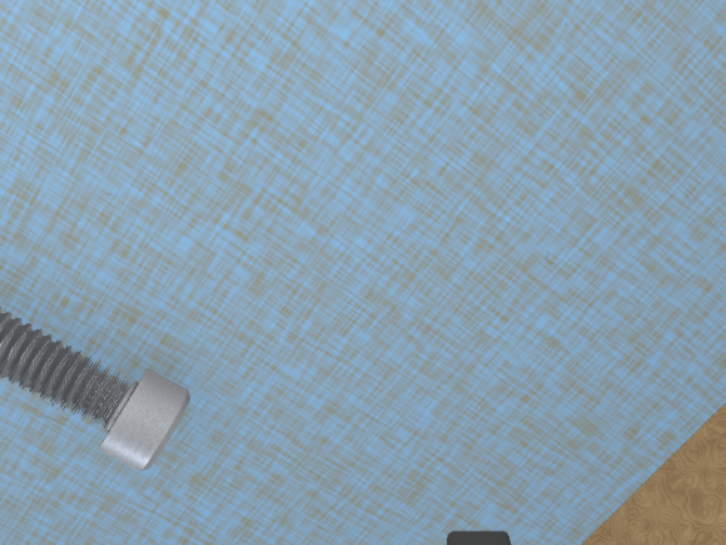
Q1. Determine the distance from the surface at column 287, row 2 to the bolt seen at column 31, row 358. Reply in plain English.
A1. The distance from the surface at column 287, row 2 to the bolt seen at column 31, row 358 is 136 mm.

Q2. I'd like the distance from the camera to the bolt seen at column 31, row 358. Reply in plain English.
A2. The distance from the camera to the bolt seen at column 31, row 358 is 209 mm.

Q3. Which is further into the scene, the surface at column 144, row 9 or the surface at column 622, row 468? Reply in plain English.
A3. As for the surface at column 144, row 9 and the surface at column 622, row 468, the farther away is the surface at column 622, row 468.

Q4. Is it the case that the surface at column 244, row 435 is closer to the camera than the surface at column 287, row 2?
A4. Nope.

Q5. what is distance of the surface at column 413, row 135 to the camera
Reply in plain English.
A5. Along the camera's viewing axis, the surface at column 413, row 135 is 215 mm out.

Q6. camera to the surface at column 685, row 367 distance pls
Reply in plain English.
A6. The depth of the surface at column 685, row 367 is 244 mm.

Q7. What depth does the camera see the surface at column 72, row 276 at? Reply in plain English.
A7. The depth of the surface at column 72, row 276 is 224 mm.

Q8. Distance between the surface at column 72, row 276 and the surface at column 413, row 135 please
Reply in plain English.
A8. The surface at column 72, row 276 and the surface at column 413, row 135 are 123 mm apart.

